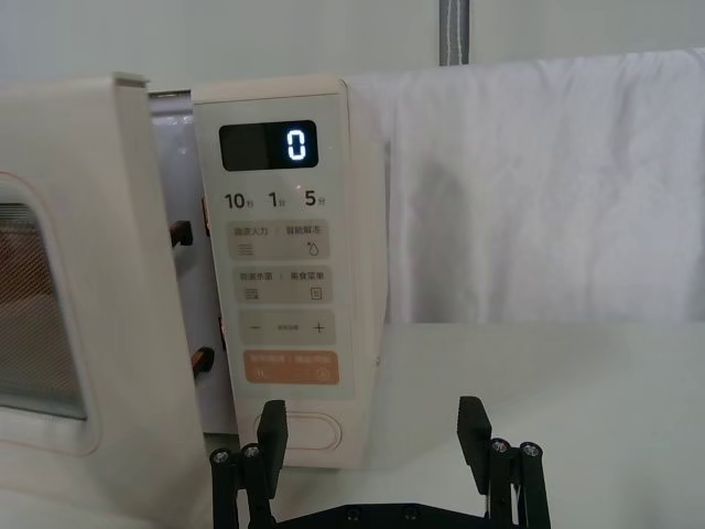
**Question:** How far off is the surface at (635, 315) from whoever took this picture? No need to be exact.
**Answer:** About 567 mm

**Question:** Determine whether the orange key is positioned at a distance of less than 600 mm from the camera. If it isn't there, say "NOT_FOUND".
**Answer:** Yes

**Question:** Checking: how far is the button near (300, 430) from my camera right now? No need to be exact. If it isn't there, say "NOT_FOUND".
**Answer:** About 274 mm

